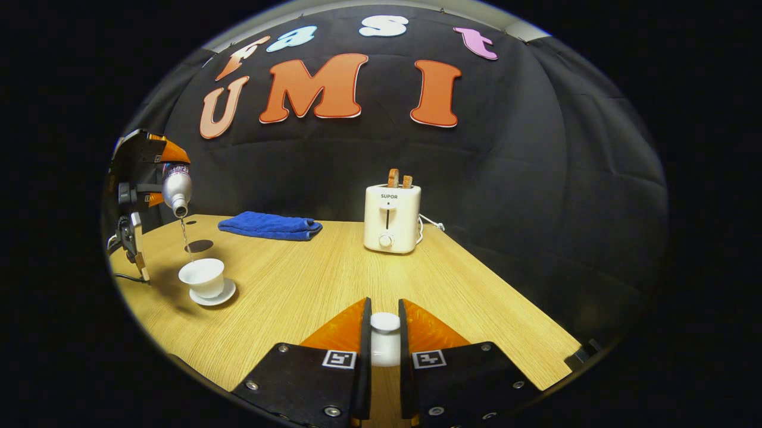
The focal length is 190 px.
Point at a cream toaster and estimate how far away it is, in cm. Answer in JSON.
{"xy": [390, 217], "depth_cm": 42.1}
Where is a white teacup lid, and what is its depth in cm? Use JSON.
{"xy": [384, 339], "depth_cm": 9.6}
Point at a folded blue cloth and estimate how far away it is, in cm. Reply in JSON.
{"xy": [269, 226], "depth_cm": 50.8}
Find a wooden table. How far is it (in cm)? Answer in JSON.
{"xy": [309, 285], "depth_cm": 28.3}
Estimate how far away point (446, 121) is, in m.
0.54
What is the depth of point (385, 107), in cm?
51.8
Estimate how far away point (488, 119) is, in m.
0.52
